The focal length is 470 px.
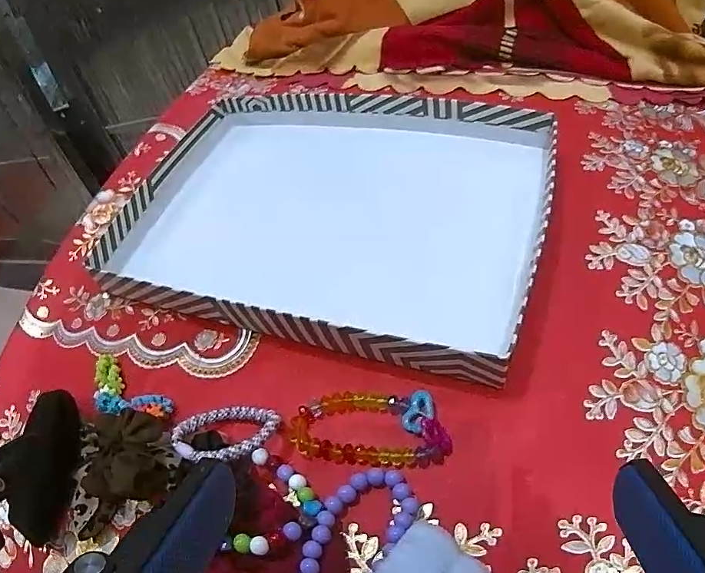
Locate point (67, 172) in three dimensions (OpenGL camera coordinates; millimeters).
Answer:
(-826, 340, -1158)

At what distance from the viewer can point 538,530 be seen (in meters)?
0.197

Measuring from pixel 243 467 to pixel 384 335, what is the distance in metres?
0.100

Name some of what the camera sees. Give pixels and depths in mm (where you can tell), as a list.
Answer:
- lilac bead bracelet (329, 518)
- amber crystal bracelet (366, 432)
- striped tray (297, 324): 266 mm
- brown scrunchie (129, 455): 218 mm

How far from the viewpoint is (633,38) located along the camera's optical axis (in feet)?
1.315

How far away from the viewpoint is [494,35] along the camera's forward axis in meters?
0.459

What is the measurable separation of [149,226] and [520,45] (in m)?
0.414

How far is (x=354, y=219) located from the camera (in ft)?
1.139

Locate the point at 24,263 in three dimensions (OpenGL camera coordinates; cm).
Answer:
(-155.1, 14.8, -183.5)

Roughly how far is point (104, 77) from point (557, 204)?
1121mm

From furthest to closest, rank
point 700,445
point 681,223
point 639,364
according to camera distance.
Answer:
point 681,223 → point 639,364 → point 700,445

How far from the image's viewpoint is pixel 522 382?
0.249m

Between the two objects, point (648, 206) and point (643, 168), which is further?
point (643, 168)

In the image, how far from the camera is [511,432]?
0.762ft

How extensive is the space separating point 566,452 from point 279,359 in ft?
0.582

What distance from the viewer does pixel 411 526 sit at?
0.609ft

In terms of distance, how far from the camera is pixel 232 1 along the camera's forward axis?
0.767 m

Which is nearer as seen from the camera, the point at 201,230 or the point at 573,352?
the point at 573,352
